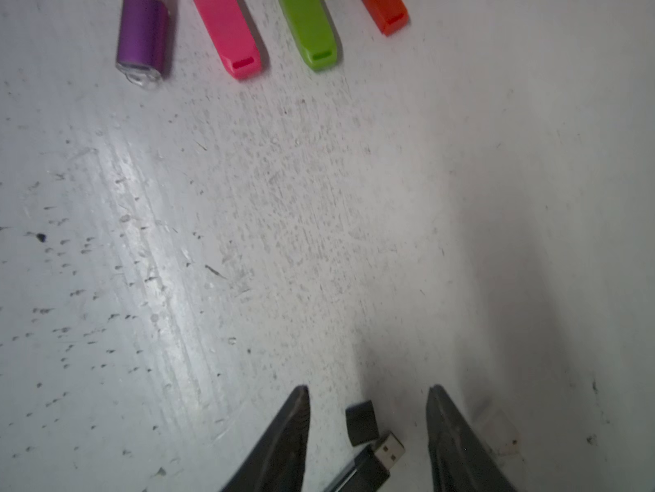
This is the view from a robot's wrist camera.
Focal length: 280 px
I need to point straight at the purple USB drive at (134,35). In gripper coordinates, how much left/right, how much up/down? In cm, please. 10.6 left, 11.1 up
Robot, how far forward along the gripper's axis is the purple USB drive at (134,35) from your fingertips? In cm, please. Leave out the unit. 8.6
